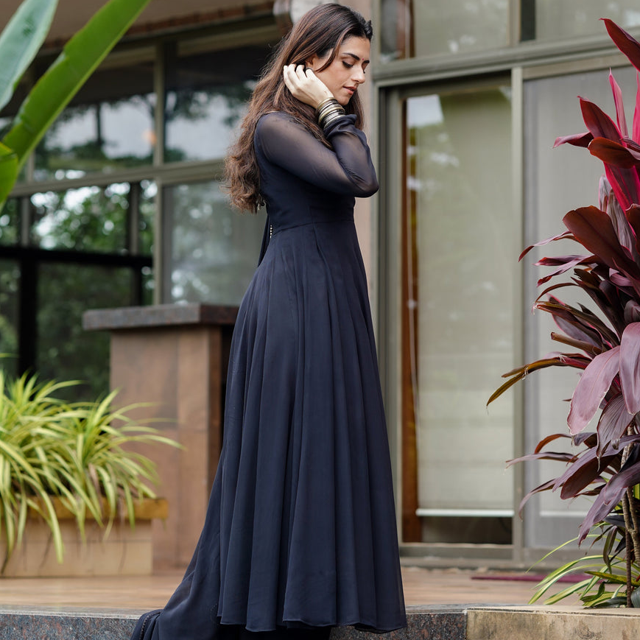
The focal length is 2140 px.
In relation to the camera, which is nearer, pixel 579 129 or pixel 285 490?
pixel 285 490

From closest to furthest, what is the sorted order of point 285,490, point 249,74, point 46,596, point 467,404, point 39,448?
point 285,490 < point 46,596 < point 39,448 < point 467,404 < point 249,74

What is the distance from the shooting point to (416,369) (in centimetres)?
1118

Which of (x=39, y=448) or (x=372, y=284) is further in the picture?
(x=372, y=284)

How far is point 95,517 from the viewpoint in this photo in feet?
30.0

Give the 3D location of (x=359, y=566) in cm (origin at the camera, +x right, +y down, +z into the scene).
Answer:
(9, 56, 483)

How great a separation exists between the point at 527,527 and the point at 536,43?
2388mm

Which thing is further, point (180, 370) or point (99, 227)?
point (99, 227)

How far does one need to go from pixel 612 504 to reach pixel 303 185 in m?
1.14

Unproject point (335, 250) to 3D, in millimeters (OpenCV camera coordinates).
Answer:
(38, -168, 5186)

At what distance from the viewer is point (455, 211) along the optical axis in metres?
11.2

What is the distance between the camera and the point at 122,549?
9.50m

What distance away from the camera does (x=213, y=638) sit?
5.11 m

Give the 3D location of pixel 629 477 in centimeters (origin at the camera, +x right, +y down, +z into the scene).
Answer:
(80, 41, 551)

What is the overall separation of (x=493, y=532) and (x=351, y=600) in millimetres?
6007

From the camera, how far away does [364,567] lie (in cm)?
485

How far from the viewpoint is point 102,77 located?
16.6 m

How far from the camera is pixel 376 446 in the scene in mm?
5072

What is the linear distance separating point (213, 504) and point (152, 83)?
1120cm

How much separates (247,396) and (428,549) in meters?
5.90

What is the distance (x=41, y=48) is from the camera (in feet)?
55.8

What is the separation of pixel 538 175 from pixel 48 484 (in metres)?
2.97

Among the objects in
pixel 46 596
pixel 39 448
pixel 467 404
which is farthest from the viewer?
pixel 467 404
